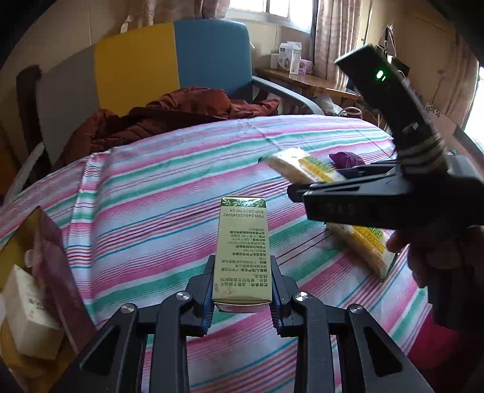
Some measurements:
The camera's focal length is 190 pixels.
the narrow green-and-gold box at 242,248 ↔ the striped tablecloth at 157,193 distance ... 17.5 cm
estimated width of the narrow green-and-gold box at 242,248 ... 2.9 cm
the pack at 363,245 z-depth ... 17.6 cm
